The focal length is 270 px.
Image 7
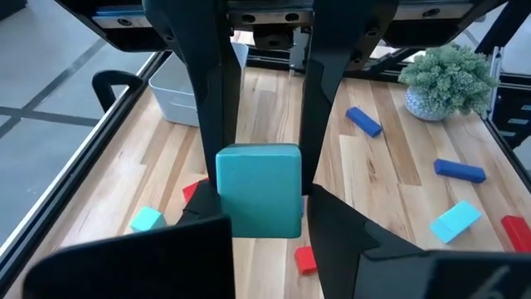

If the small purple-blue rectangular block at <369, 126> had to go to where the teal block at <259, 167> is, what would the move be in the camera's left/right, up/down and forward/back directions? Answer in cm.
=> Left by 20.0 cm / down by 5.6 cm / back by 42.3 cm.
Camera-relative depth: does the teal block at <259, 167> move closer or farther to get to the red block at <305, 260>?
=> Farther.
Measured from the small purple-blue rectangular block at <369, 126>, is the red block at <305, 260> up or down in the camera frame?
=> Down.
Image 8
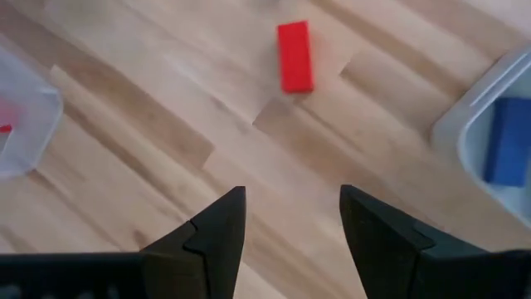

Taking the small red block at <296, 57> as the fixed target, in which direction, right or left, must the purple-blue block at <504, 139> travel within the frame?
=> Left.
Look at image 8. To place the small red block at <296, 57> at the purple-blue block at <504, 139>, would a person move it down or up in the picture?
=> Down.
